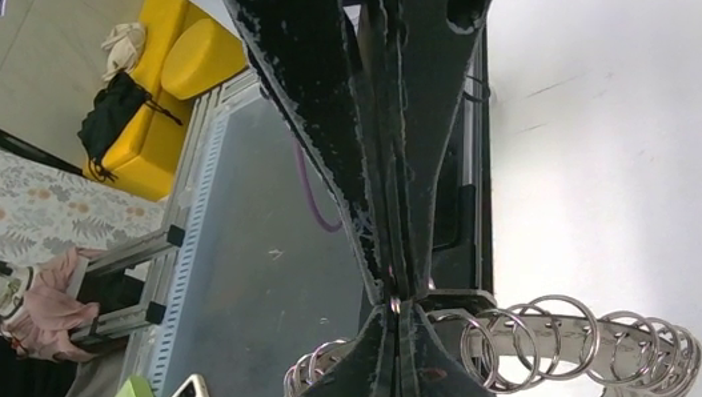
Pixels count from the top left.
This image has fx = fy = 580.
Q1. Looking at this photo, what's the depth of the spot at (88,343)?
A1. 0.939 meters.

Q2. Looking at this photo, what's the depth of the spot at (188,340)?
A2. 0.766 meters.

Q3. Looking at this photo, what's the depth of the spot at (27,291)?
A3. 0.973 meters.

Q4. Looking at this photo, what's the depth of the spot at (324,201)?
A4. 0.710 meters.

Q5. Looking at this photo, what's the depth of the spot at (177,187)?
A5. 0.987 meters.

